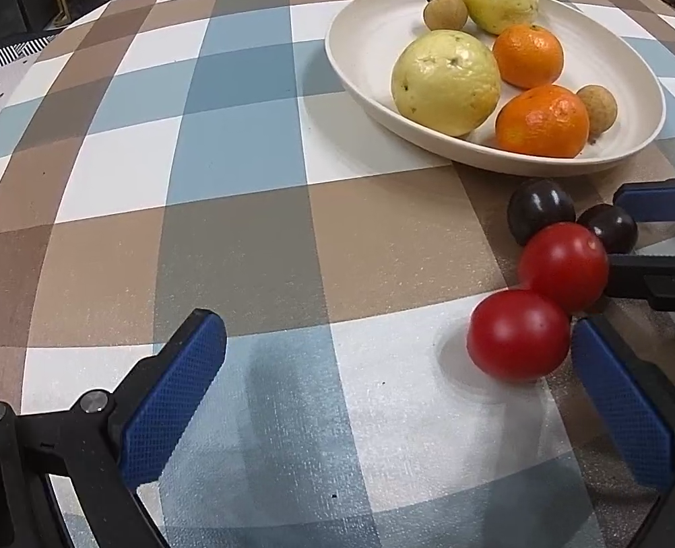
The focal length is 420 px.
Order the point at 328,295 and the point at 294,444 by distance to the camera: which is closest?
The point at 294,444

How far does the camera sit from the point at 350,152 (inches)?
Approx. 7.5 inches

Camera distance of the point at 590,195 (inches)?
Approx. 6.7 inches

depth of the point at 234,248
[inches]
Approx. 6.5 inches

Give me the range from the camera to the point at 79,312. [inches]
Approx. 5.9 inches

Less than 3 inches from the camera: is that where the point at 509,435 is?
No

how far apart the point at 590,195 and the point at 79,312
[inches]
Approx. 9.4 inches

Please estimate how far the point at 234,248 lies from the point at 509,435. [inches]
Approx. 4.9 inches

